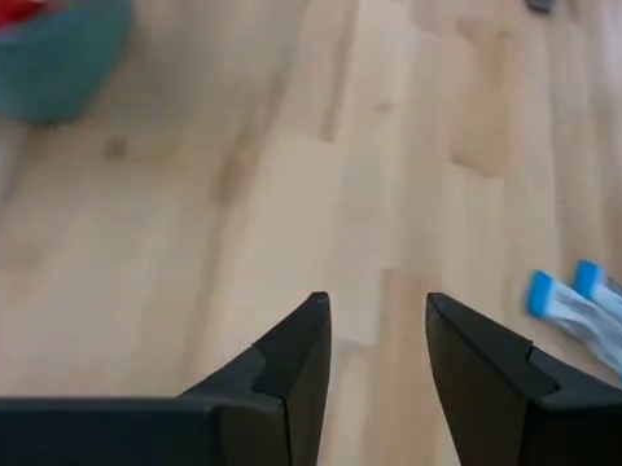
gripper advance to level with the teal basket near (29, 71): 4.3 in.
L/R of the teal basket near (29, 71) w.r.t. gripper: Left.
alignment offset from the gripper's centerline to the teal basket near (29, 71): Left: 6.1 in, then up: 2.4 in.
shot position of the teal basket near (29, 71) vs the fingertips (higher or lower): Higher.
